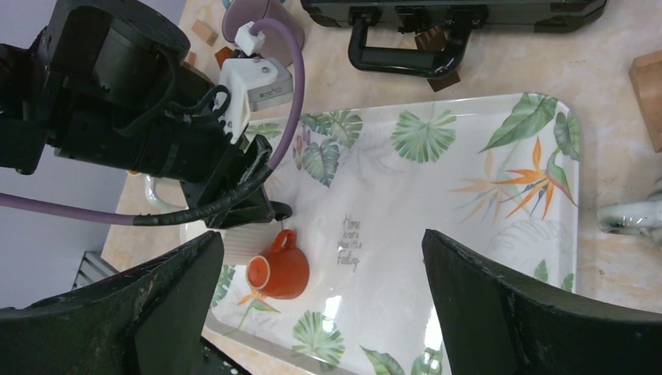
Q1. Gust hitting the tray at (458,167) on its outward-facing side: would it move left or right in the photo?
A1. left

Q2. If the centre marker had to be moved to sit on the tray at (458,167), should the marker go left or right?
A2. right

